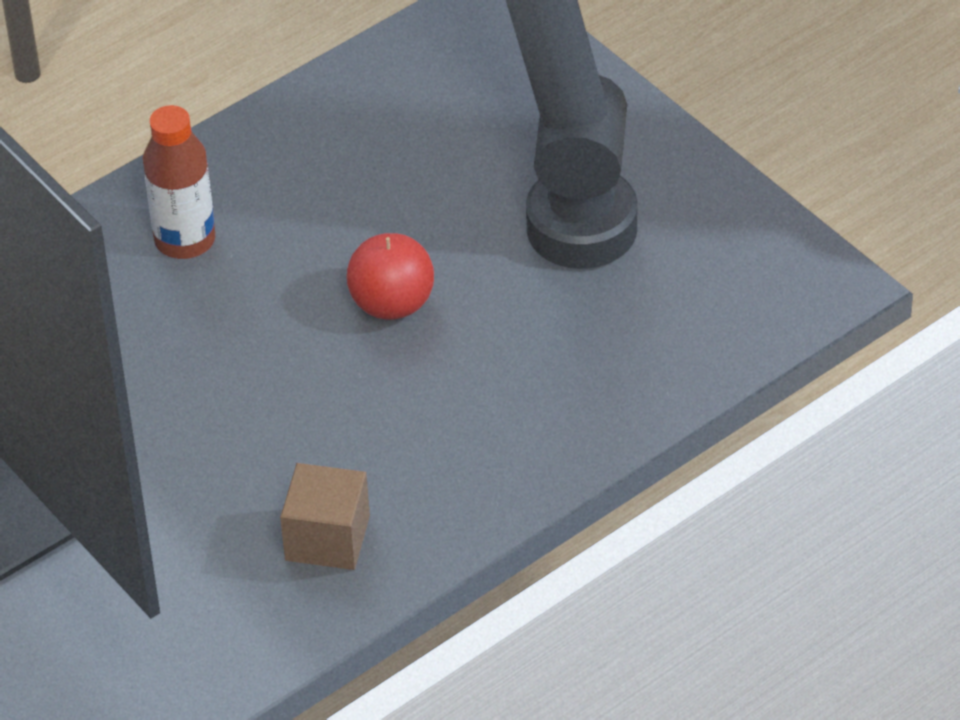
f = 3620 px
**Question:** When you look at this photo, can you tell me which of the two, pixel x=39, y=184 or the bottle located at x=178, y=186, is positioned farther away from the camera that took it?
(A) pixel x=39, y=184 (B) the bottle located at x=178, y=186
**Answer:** (B) the bottle located at x=178, y=186

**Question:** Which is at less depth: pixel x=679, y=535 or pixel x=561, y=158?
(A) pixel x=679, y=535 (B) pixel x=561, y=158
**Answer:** (A) pixel x=679, y=535

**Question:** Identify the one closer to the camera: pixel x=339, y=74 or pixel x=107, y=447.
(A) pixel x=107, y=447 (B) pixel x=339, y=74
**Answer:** (A) pixel x=107, y=447

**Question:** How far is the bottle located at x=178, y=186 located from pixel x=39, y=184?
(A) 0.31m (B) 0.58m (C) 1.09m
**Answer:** (B) 0.58m

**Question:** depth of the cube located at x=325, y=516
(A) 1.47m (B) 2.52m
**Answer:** (B) 2.52m

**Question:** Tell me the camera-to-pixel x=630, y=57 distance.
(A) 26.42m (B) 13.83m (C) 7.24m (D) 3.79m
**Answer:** (D) 3.79m

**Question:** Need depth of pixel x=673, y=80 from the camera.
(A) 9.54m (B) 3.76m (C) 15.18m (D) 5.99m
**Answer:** (B) 3.76m

